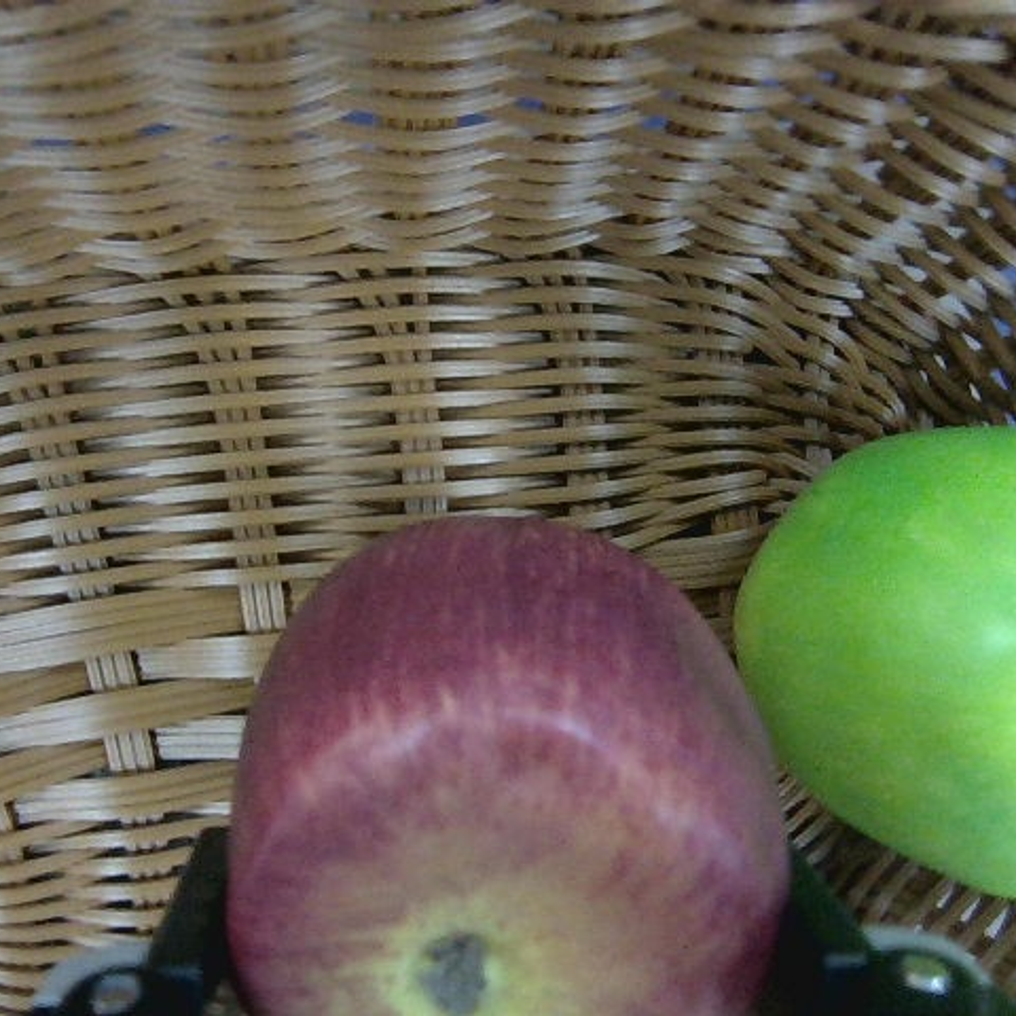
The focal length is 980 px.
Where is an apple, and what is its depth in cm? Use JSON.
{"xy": [506, 809], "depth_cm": 11.1}
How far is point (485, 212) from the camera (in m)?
0.185
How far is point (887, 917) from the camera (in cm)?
22.0
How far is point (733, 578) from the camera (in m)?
0.207
